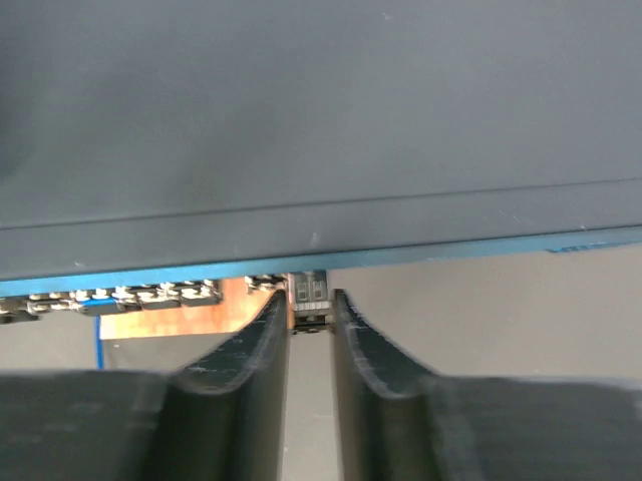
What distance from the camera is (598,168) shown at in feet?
0.44

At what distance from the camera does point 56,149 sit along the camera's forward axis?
12.3 cm

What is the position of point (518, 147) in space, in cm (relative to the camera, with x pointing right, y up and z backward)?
(6.7, 3.3, -13.2)

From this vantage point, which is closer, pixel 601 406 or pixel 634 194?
pixel 601 406

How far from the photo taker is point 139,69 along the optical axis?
0.421ft

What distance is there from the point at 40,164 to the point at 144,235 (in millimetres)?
41

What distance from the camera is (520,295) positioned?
0.44m

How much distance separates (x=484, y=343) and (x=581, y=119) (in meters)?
0.34

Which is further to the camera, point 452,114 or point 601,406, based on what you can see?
point 452,114

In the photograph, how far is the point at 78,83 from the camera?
12.7cm

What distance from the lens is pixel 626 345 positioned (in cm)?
44.3

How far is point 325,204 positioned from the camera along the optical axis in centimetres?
12.6

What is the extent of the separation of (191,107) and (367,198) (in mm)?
65

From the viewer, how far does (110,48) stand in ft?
0.42

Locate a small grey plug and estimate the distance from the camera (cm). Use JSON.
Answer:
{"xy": [310, 296], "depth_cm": 13.0}

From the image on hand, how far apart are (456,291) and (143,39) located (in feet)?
1.29

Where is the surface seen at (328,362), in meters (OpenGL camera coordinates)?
(0.008, -0.124, -0.412)

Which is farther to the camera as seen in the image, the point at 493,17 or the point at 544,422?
the point at 493,17
